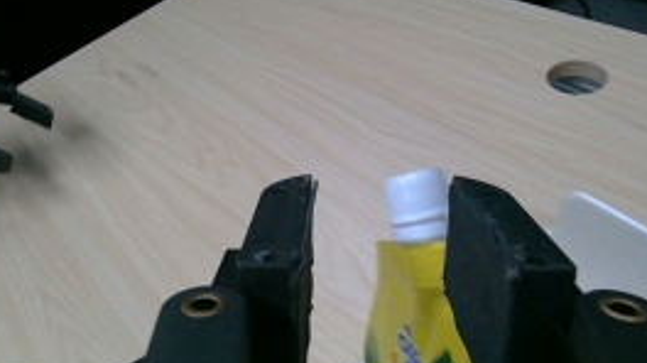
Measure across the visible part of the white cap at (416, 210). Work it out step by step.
Actual span ≈ 2.1 cm
Edges: (416, 170), (416, 239)
Span in the image = 239 − 170 = 69 px
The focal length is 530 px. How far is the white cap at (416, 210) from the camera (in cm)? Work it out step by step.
Distance from the camera = focal length × actual span ÷ span in the image = 530 × 2.1 ÷ 69 = 16.1 cm
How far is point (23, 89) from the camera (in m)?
0.68
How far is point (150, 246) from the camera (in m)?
0.44
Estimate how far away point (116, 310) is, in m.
0.40
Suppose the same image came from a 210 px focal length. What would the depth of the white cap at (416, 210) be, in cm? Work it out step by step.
Distance from the camera = focal length × actual span ÷ span in the image = 210 × 2.1 ÷ 69 = 6.4 cm
